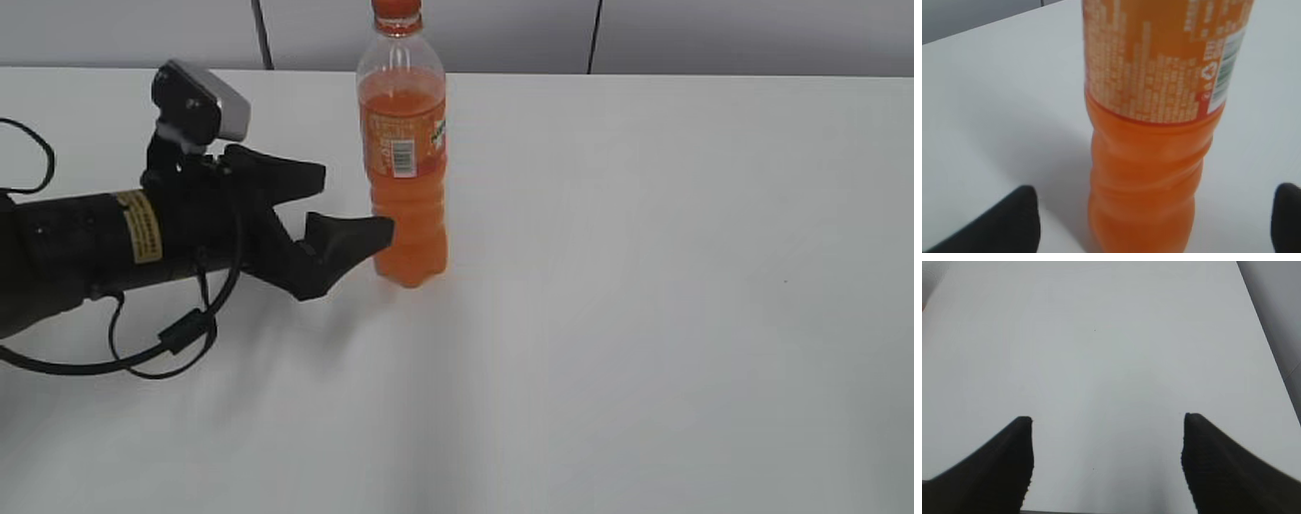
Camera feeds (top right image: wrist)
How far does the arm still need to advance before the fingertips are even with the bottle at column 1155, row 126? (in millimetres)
approximately 10mm

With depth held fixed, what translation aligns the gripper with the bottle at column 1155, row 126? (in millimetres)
right by 0mm, up by 23mm

